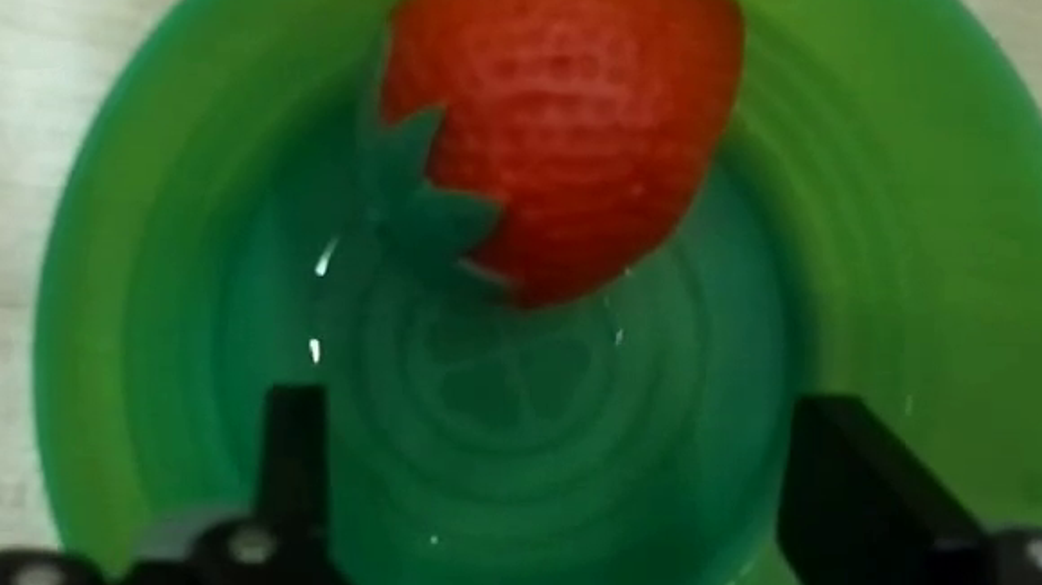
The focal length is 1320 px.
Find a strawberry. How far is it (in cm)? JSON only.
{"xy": [566, 47], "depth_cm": 14.6}
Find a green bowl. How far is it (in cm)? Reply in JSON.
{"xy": [557, 438], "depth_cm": 19.3}
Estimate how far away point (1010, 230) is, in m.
0.157
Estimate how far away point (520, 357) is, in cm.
19.2
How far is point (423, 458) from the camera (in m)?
0.192
